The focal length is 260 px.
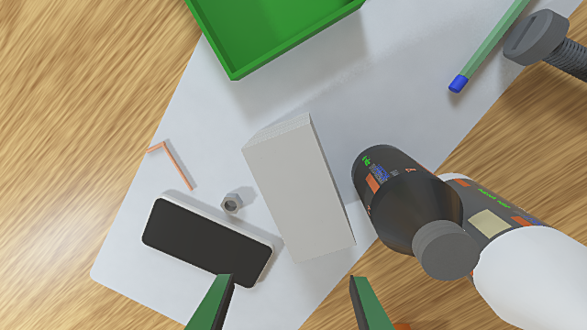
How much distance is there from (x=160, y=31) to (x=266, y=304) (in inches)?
12.51

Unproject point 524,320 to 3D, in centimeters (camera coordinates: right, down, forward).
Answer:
(13.3, 9.0, 15.2)

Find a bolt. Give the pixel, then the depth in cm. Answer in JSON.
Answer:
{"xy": [544, 39], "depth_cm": 19.4}

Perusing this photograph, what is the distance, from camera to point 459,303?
314 millimetres

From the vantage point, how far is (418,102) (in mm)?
246

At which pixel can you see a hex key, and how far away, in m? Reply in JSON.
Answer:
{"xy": [172, 159], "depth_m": 0.270}

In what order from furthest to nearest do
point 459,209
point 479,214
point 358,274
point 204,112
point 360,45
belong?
point 358,274 → point 204,112 → point 360,45 → point 479,214 → point 459,209

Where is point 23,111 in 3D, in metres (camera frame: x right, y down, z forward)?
(-0.271, -0.054, 0.265)

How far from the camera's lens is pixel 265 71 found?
24.4cm

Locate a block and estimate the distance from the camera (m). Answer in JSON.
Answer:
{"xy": [299, 188], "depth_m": 0.200}

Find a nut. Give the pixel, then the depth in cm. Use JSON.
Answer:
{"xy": [229, 208], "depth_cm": 28.2}

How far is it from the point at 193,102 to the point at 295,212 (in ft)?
0.482

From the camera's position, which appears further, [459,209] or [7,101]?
[7,101]

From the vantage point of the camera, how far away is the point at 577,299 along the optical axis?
134 millimetres

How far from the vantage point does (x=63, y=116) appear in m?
0.265

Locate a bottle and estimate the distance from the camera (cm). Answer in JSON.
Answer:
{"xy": [415, 212], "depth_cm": 15.7}

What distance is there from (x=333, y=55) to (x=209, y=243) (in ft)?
0.763

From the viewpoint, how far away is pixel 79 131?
0.269 m

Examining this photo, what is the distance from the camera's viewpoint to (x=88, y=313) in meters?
0.343

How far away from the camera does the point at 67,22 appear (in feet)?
0.781

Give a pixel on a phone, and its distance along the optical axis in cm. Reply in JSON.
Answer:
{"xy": [205, 241], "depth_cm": 29.2}

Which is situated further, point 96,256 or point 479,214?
point 96,256

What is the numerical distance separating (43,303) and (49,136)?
232 mm
